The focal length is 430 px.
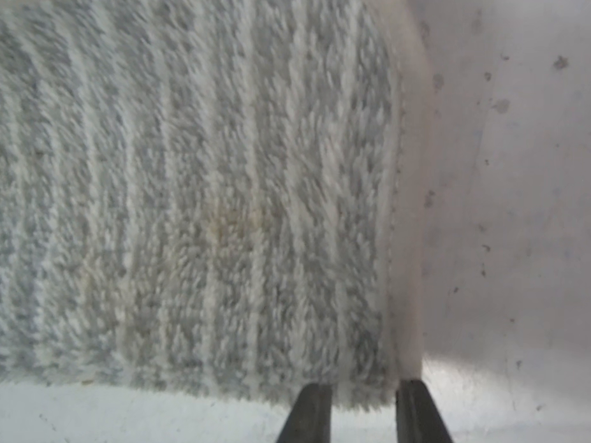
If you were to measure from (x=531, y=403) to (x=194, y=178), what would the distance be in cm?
10.3

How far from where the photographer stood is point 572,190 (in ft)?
0.314

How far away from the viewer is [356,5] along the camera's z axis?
91mm

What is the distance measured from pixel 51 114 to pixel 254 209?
0.053 meters

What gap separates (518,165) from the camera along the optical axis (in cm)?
9.8

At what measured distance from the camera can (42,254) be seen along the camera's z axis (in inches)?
4.93

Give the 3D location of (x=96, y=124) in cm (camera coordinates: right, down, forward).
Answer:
(-4.6, -2.2, 11.0)

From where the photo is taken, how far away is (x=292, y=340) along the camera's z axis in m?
0.122

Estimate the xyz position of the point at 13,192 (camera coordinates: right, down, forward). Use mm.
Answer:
(-69, -8, 121)

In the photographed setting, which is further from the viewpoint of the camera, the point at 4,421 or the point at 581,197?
the point at 4,421

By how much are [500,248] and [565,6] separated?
57 mm

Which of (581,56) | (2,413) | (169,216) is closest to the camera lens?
(581,56)

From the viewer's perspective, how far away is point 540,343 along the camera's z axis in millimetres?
108

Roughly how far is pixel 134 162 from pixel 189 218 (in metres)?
0.018

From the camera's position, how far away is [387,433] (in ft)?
0.420

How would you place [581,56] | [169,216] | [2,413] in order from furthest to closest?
[2,413] > [169,216] > [581,56]

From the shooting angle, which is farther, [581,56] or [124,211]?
[124,211]

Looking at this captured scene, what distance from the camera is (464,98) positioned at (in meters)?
0.098

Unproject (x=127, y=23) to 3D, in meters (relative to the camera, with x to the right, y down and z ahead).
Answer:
(-0.039, -0.044, 0.105)

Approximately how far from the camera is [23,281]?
0.430ft

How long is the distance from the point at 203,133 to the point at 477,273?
0.076 m

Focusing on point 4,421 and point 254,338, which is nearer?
point 254,338
